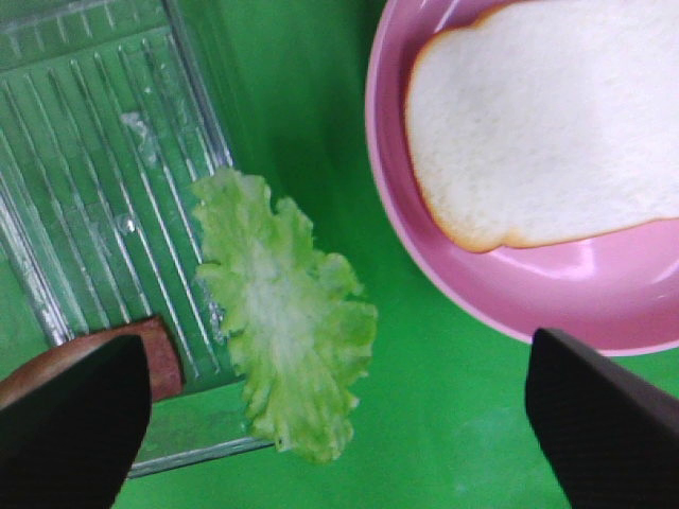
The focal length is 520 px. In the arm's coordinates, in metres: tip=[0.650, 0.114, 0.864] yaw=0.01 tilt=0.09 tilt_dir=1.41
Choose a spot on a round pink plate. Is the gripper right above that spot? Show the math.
Round pink plate: at (607, 288)
Spot straight below the gripper: (332, 288)
Error right in the picture: about 0.130 m
Error up in the picture: about -0.026 m
Picture right, in the arm's axes = (cos(yaw), sin(yaw)) = (cos(0.01), sin(0.01)) = (1.000, 0.010)
Picture up, in the arm's axes = (-sin(yaw), cos(yaw)) = (-0.010, 1.000)
Move = error right * picture right + error up * picture up = 0.130 * (1.000, 0.010) + (-0.026) * (-0.010, 1.000) = (0.130, -0.025) m
Target = tip + move = (0.650, 0.114) + (0.130, -0.025) = (0.780, 0.089) m
Length of the move = sqrt(0.130^2 + (-0.025)^2) = 0.132 m
Lined up (within 0.02 m)? 0.132 >= 0.02, so no
